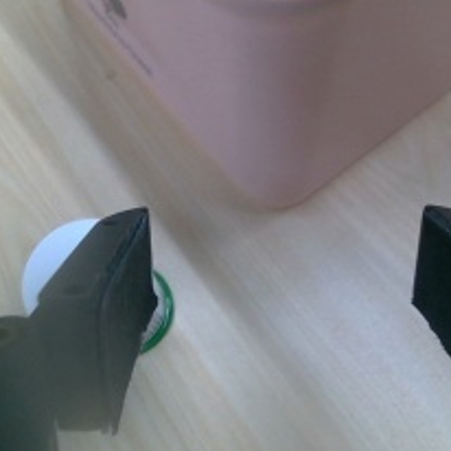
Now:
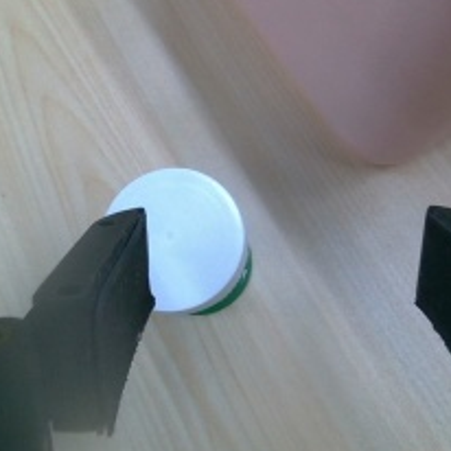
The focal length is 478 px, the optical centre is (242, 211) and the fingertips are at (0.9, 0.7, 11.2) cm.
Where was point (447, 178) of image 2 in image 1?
[339, 213]
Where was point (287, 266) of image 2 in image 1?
[206, 303]
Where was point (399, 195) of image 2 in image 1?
[300, 233]
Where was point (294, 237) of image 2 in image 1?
[210, 278]
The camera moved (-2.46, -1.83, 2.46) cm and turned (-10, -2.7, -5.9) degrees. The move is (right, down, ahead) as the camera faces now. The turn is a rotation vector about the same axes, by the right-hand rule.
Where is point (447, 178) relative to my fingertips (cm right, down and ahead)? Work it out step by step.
Match in image 1: (339, 213)
Lens distortion: small
Corrected for the turn = (339, 213) rotated by (10, 2.7, 5.9) degrees = (368, 140)
Disparity in x = 368 - 447 = -79 px
Pixels from centre = 368 - 242 = 126 px
Depth = (focal length * move right - pixels from centre * move ahead) / disparity = (478 * (-2.46) - 126 * 2.46) / (-79) = (-1175.88 - 309.96) / (-79) = -1485.84 / (-79) = 18.8 cm
Right of the camera = (x - centre x) * depth / focal length = (447 - 242) * 18.8 / 478 = 8.1 cm
Down from the camera = (y - centre y) * depth / focal length = (178 - 211) * 18.8 / 478 = -1.3 cm
Offset = (right, down, depth) - fingertips = (8.1, -1.3, 18.8) - (0.9, 0.7, 11.2) = (7.2, -2.0, 7.6) cm
Between the fingers? no
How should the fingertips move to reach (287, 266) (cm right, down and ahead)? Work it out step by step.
Match in image 1: (206, 303)
Lens distortion: small
Corrected for the turn = (206, 303) rotated by (10, 2.7, 5.9) degrees = (224, 216)
Disparity in x = 224 - 287 = -63 px
Pixels from centre = 224 - 242 = -18 px
Depth = (focal length * move right - pixels from centre * move ahead) / disparity = (478 * (-2.46) - (-18) * 2.46) / (-63) = (-1175.88 - (-44.28)) / (-63) = -1131.6 / (-63) = 18.0 cm
Right of the camera = (x - centre x) * depth / focal length = (287 - 242) * 18.0 / 478 = 1.7 cm
Down from the camera = (y - centre y) * depth / focal length = (266 - 211) * 18.0 / 478 = 2.1 cm
Offset = (right, down, depth) - fingertips = (1.7, 2.1, 18.0) - (0.9, 0.7, 11.2) = (0.8, 1.4, 6.8) cm
Between the fingers? no
